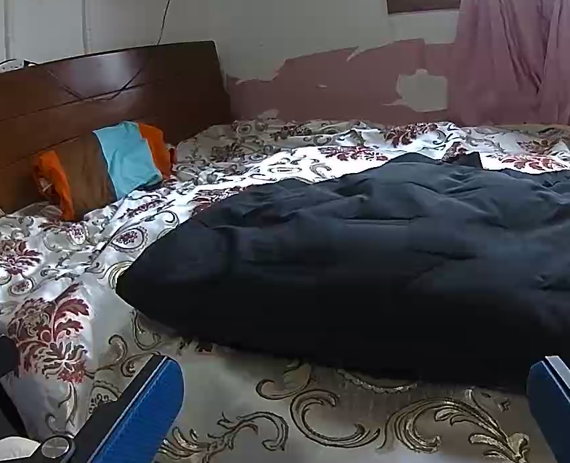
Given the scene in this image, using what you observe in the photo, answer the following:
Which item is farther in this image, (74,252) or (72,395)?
(74,252)

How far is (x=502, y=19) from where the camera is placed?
1.11 m

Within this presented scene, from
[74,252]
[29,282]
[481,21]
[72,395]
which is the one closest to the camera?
[72,395]

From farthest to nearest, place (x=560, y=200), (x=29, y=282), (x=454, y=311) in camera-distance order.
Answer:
(x=29, y=282) → (x=560, y=200) → (x=454, y=311)

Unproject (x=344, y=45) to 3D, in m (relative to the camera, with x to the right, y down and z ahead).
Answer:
(0.224, -0.768, 1.568)

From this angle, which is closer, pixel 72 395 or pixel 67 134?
pixel 72 395

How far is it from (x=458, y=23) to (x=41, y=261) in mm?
1481

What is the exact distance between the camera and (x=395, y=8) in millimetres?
1384

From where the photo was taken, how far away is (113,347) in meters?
0.46

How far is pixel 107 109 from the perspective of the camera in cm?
141.5

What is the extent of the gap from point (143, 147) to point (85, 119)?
0.857ft

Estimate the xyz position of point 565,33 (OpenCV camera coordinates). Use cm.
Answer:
(88.8, -67.4, 100.4)

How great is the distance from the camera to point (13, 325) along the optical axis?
0.48 metres

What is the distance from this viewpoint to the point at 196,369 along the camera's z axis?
0.38 meters

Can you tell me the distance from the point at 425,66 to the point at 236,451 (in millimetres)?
1480

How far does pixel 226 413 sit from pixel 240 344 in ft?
0.22

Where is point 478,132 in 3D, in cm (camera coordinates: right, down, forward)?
(56.8, -30.2, 110.6)

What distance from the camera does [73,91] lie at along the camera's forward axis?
1297 mm

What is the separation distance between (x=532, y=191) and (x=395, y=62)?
1292 millimetres

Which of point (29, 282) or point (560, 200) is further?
point (29, 282)

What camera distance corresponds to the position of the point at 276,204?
48.2 centimetres

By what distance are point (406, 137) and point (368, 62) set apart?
51.8 centimetres

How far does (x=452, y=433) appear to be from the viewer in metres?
0.24
